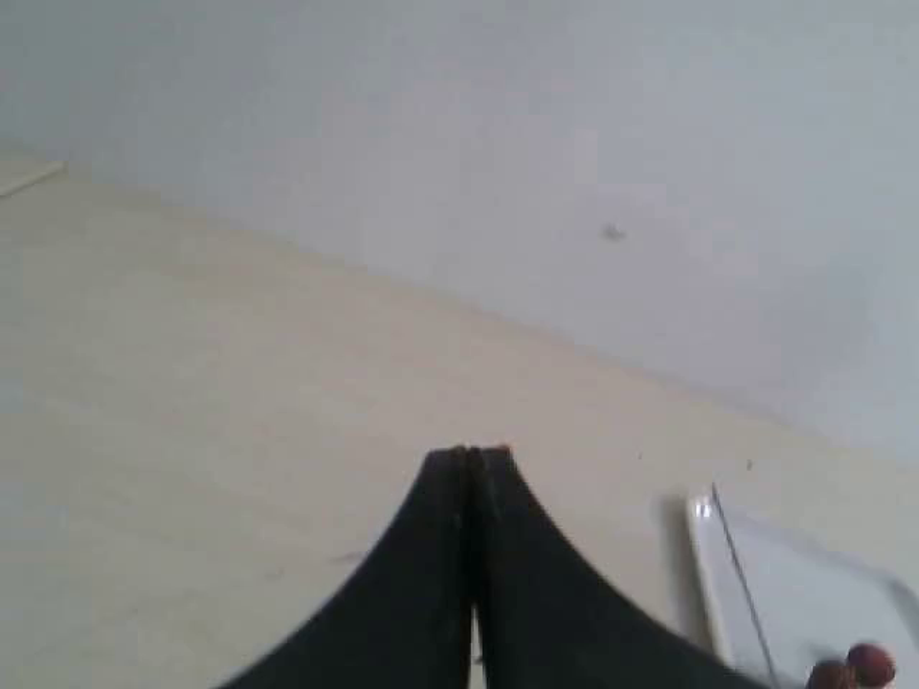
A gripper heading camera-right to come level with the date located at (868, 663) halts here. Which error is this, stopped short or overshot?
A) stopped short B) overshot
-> A)
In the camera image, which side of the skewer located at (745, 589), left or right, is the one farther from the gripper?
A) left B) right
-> B)
